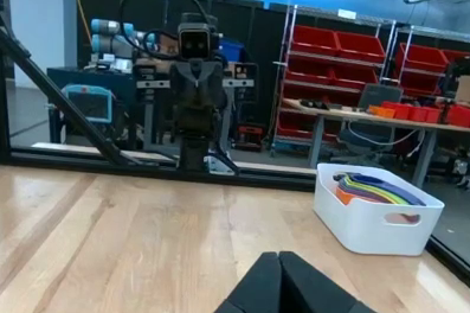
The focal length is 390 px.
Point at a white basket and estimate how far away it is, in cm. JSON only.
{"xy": [356, 221], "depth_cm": 51.9}
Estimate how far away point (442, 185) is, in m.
4.089
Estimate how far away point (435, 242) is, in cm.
55.6
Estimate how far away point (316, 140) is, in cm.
338.6
